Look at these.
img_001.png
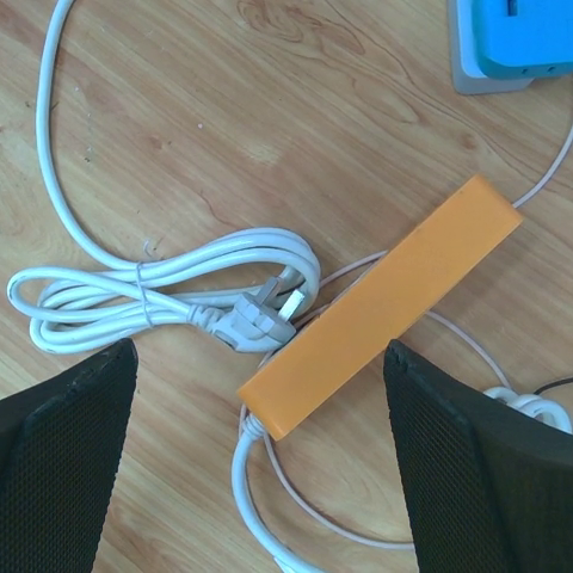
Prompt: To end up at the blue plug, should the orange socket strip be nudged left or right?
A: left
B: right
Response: B

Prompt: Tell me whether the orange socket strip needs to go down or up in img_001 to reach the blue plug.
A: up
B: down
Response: A

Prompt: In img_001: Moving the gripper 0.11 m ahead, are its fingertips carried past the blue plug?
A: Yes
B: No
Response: B

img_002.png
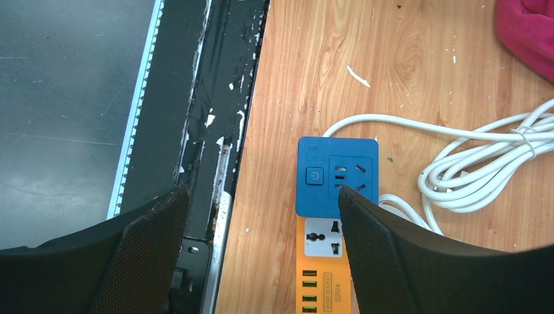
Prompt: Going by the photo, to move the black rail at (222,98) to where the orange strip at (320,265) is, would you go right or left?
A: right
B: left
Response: A

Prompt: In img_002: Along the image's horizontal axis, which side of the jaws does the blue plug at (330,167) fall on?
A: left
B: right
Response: B

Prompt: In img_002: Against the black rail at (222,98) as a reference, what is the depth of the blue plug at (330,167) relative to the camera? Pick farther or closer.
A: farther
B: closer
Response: B

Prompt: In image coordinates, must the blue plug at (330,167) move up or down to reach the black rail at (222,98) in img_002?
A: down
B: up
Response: B

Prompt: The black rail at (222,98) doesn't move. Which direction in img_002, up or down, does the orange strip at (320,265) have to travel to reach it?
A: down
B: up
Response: B

